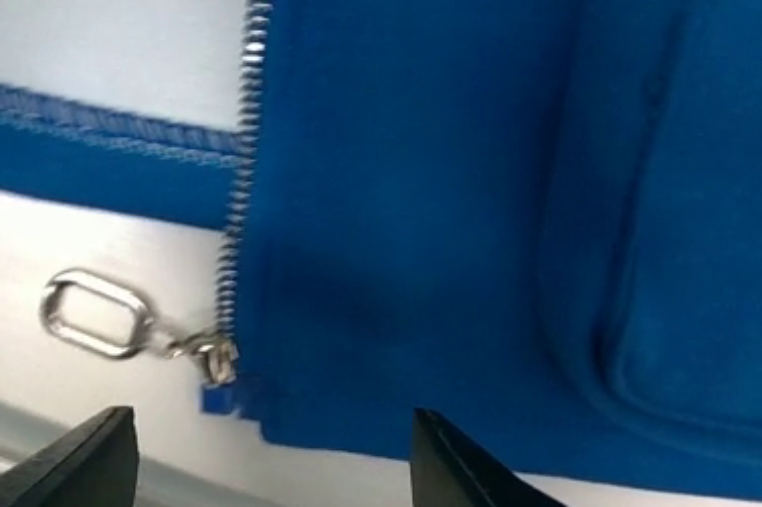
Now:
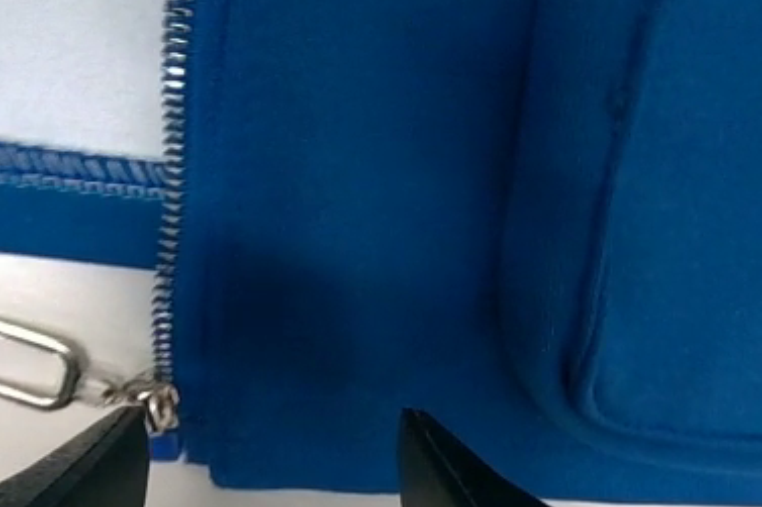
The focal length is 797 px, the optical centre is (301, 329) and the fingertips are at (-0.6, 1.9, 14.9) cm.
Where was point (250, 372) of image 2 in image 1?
[304, 334]
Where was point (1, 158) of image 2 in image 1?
[94, 122]
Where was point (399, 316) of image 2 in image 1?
[442, 289]
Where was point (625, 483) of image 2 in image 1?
[654, 466]
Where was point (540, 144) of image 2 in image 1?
[580, 128]
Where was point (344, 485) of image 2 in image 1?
[387, 451]
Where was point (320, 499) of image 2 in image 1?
[363, 463]
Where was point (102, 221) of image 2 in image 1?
[179, 183]
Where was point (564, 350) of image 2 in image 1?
[596, 328]
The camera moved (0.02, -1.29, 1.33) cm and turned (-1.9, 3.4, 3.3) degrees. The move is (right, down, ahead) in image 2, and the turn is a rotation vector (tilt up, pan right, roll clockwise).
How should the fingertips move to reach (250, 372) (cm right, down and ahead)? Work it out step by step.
In image 1: (304, 334)
Lens distortion: small
Without the rotation = (304, 334) rotated by (1.9, -3.4, -3.3) degrees = (256, 309)
Disparity in y = 309 - 372 = -63 px
Pixels from centre = 309 - 329 = -20 px
Depth = (focal length * move down - pixels from centre * move ahead) / disparity = (797 * (-1.29) - (-20) * 1.33) / (-63) = (-1028.13 - (-26.6)) / (-63) = -1001.53 / (-63) = 15.9 cm
Right of the camera = (x - centre x) * depth / focal length = (250 - 301) * 15.9 / 797 = -1.0 cm
Down from the camera = (y - centre y) * depth / focal length = (372 - 329) * 15.9 / 797 = 0.9 cm
From the fingertips = (right, down, depth) - fingertips = (-1.0, 0.9, 15.9) - (-0.6, 1.9, 14.9) = (-0.4, -1.0, 1.0) cm
Is that point where the fingertips would close? maybe
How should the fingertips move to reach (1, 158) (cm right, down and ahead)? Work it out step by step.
In image 1: (94, 122)
Lens distortion: small
Without the rotation = (94, 122) rotated by (1.9, -3.4, -3.3) degrees = (28, 104)
Disparity in y = 104 - 158 = -54 px
Pixels from centre = 104 - 329 = -225 px
Depth = (focal length * move down - pixels from centre * move ahead) / disparity = (797 * (-1.29) - (-225) * 1.33) / (-54) = (-1028.13 - (-299.25)) / (-54) = -728.88 / (-54) = 13.5 cm
Right of the camera = (x - centre x) * depth / focal length = (1 - 301) * 13.5 / 797 = -5.1 cm
Down from the camera = (y - centre y) * depth / focal length = (158 - 329) * 13.5 / 797 = -2.9 cm
From the fingertips = (right, down, depth) - fingertips = (-5.1, -2.9, 13.5) - (-0.6, 1.9, 14.9) = (-4.5, -4.8, -1.4) cm
Is that point where the fingertips would close? no
